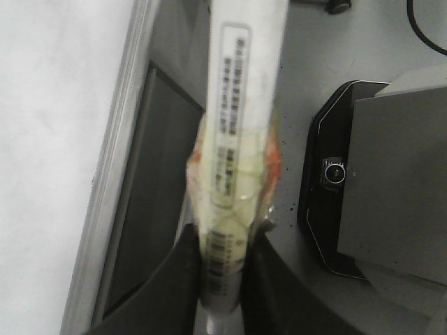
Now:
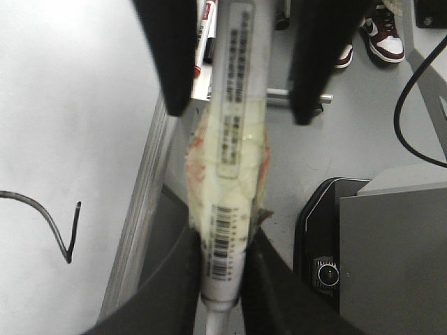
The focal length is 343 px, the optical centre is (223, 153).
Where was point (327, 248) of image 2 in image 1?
[338, 148]
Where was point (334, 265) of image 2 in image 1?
[341, 165]
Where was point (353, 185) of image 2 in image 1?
[371, 88]
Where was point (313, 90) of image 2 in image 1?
moved
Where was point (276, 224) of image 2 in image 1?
[290, 127]
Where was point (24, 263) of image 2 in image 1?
[19, 122]
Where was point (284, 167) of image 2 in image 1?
[303, 70]
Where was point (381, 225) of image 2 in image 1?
[391, 125]
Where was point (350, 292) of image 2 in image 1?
[354, 188]
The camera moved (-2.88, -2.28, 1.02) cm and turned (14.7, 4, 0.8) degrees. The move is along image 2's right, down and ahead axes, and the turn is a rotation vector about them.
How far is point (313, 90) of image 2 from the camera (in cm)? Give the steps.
Same point in image 1: it moved, so can't triangulate
Estimated depth ≈ 9.1 cm
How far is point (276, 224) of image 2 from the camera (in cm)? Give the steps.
Same point in image 1: (290, 127)
Lens distortion: small
Corrected for the turn = (290, 127) rotated by (-14.7, -4, -0.8) degrees = (266, 215)
Parallax in x = 266 − 276 = -10 px
Pixels from centre = 266 − 223 = 43 px
Depth = (focal length × move right − pixels from centre × move ahead) / parallax = (343 × (-2.88) − 43 × 1.02) / (-10) = (-987.84 − 43.86) / (-10) = -1031.7 / (-10) = 103.2 cm
